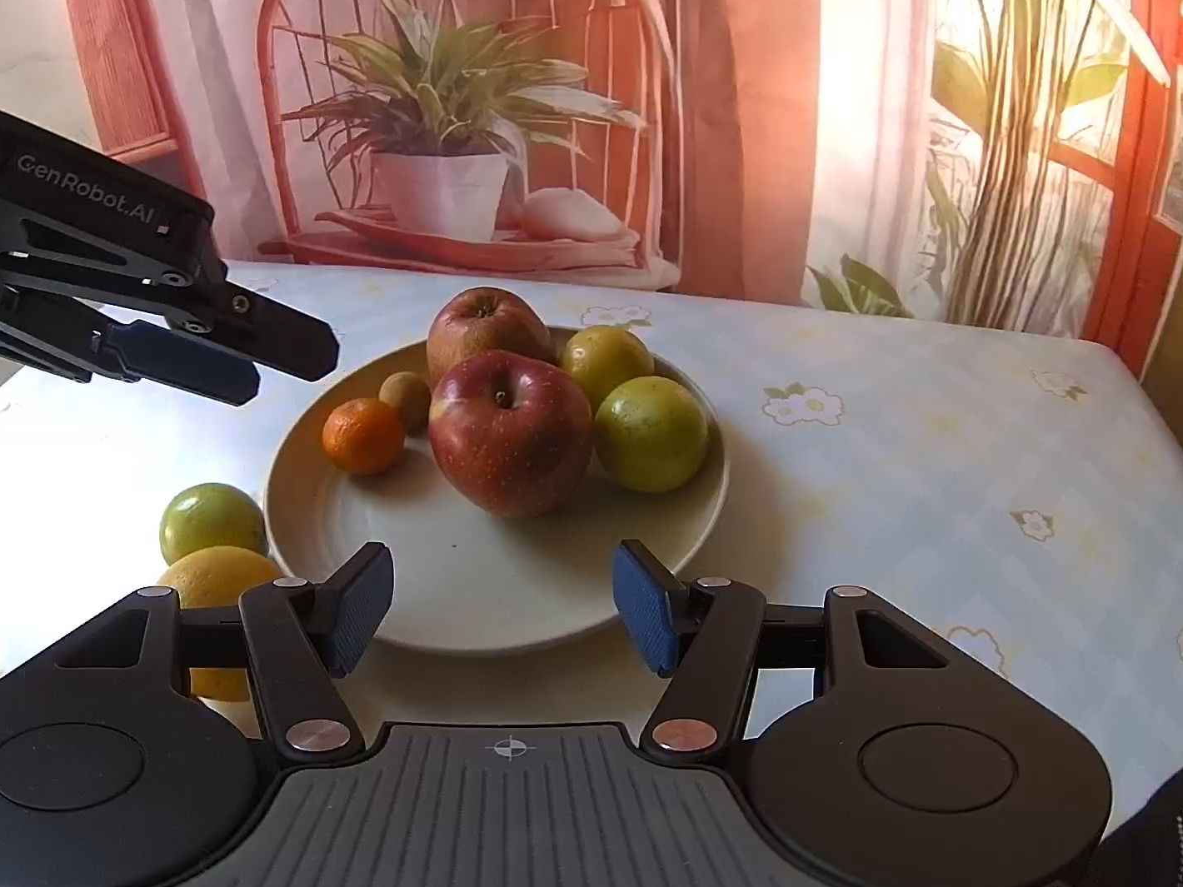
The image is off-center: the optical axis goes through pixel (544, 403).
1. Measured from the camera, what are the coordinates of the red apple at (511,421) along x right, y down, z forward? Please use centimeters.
(0.2, 0.5, 21.8)
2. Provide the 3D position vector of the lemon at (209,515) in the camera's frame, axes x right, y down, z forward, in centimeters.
(-11.4, 4.2, 22.1)
